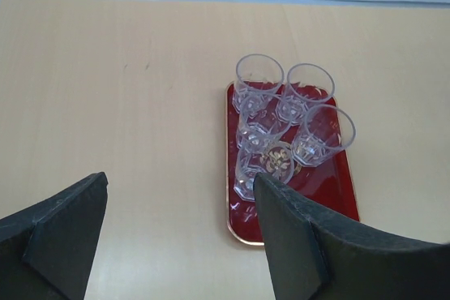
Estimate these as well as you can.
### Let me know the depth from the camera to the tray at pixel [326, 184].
413 millimetres

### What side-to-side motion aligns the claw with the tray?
181 millimetres to the right

